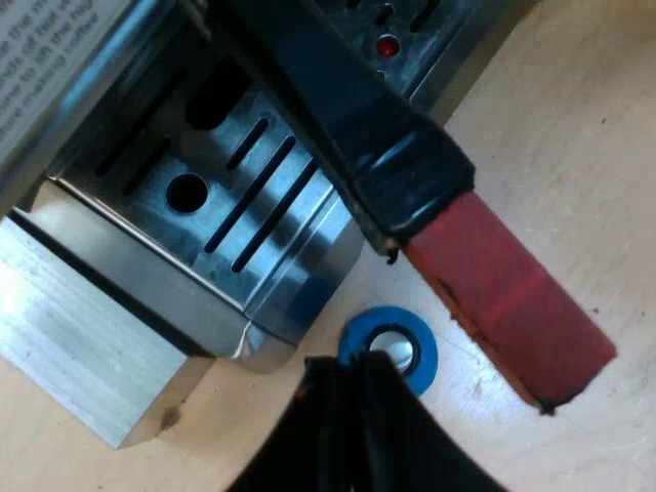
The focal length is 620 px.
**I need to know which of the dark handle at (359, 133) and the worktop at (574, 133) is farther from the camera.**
The worktop.

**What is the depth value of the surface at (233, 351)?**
0.274 m.

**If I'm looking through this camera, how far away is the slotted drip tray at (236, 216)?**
0.280 m.

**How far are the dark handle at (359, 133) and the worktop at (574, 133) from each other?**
0.239 m.

